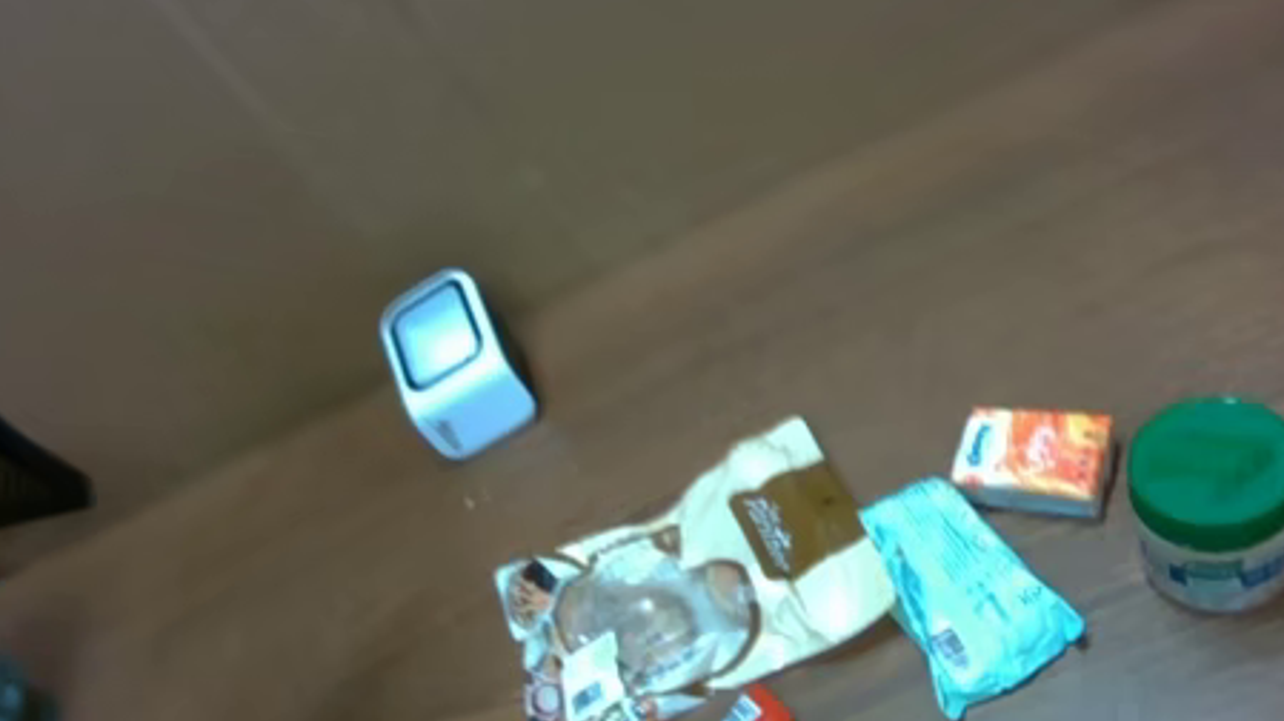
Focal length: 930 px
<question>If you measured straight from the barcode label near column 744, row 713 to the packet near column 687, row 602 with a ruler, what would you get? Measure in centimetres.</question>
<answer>7.6 cm</answer>
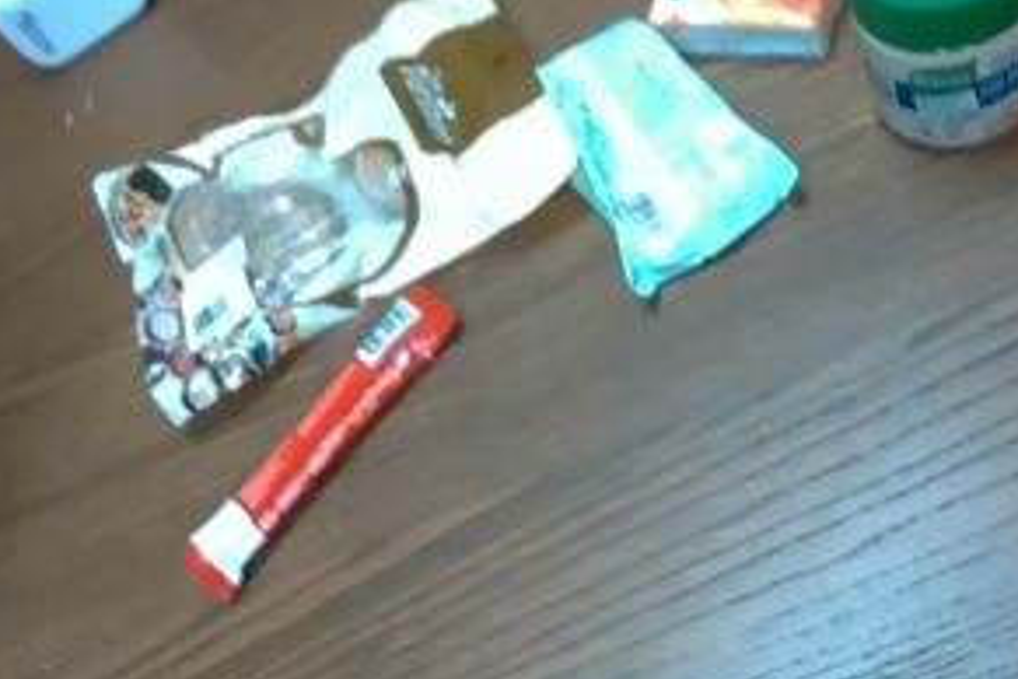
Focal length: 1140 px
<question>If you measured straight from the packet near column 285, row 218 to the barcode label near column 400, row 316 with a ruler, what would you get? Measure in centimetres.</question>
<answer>8.2 cm</answer>
